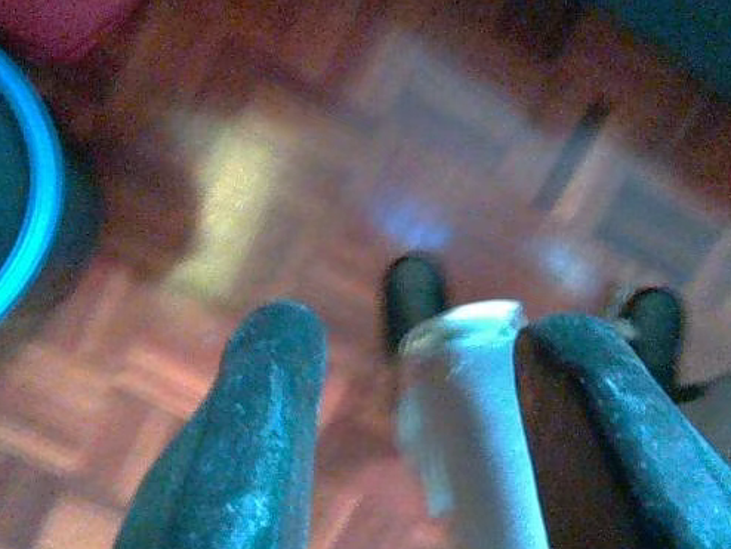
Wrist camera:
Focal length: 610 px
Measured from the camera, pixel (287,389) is 72 mm away.
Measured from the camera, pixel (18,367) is 638 mm away.
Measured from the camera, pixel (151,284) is 630 mm away.
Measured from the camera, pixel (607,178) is 631 mm away.
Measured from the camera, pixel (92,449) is 649 mm away.
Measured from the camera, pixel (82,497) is 655 mm away.
